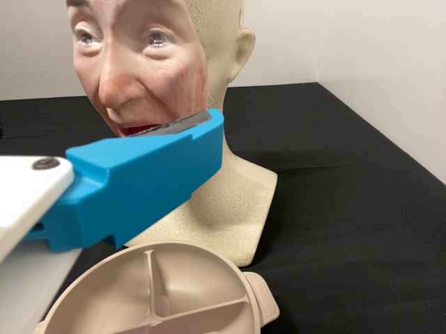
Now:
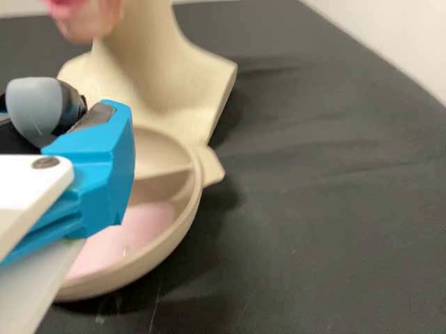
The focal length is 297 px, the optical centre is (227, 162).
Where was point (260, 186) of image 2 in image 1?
[313, 314]
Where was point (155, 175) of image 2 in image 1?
[212, 309]
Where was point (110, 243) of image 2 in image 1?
out of view
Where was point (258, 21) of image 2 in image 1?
[288, 112]
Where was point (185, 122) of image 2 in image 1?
[234, 237]
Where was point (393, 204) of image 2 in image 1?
out of view
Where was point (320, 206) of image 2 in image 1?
out of view
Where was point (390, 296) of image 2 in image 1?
out of view
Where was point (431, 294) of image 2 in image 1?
out of view
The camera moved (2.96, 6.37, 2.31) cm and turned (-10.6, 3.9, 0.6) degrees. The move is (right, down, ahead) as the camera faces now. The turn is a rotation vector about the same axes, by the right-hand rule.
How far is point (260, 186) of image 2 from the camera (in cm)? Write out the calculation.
In image 1: (313, 314)
Lens distortion: small
Without the rotation = (313, 314) rotated by (10.6, -3.9, -0.6) degrees = (287, 247)
Shift in y = 247 - 186 = 61 px
Pixels from centre = 247 - 162 = 85 px
Depth = (focal length * move down - pixels from centre * move ahead) / shift = (297 * 6.37 - 85 * 2.31) / 61 = (1891.89 - 196.35) / 61 = 1695.54 / 61 = 27.8 cm
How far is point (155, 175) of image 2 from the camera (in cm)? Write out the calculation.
In image 1: (212, 309)
Lens distortion: small
Without the rotation = (212, 309) rotated by (10.6, -3.9, -0.6) degrees = (194, 246)
Shift in y = 246 - 175 = 71 px
Pixels from centre = 246 - 162 = 84 px
Depth = (focal length * move down - pixels from centre * move ahead) / shift = (297 * 6.37 - 84 * 2.31) / 71 = (1891.89 - 194.04) / 71 = 1697.85 / 71 = 23.9 cm
